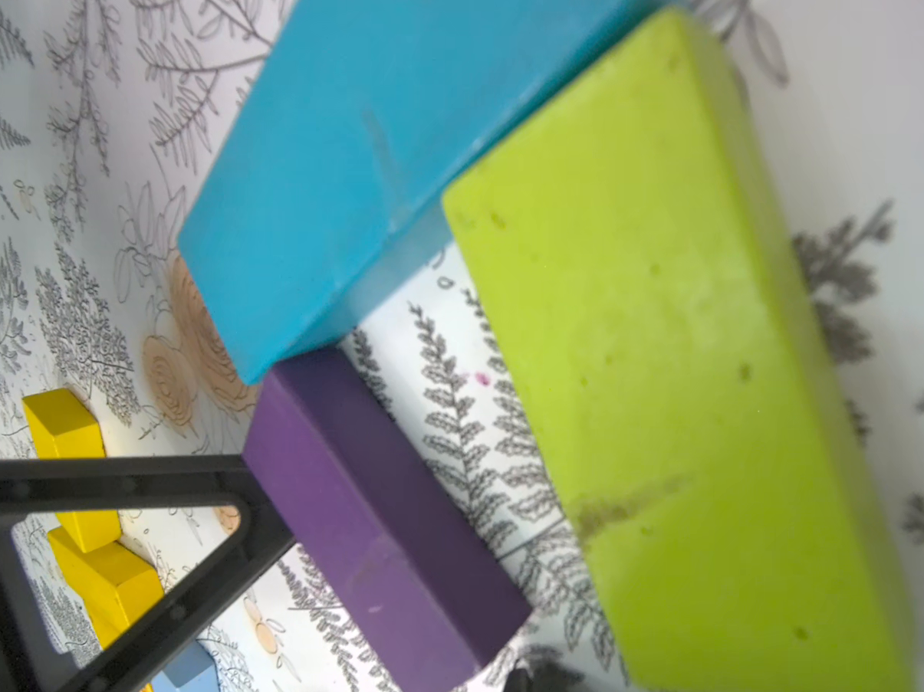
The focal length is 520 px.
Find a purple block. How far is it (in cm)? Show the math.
Position in the image: (419, 581)
Opposite edges: (266, 375), (480, 668)
Size in pixels = √((480 − 266)² + (668 − 375)²) = 363 px
Actual size ≈ 6.0 cm
Depth = focal length × actual size / size in pixels = 520 × 6.0 / 363 = 8.6 cm
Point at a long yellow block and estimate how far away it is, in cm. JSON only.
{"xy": [60, 421], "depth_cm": 20.0}
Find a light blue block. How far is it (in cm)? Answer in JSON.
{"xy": [434, 35], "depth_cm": 5.3}
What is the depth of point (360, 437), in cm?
9.1
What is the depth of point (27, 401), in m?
0.20
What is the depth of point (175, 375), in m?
0.15
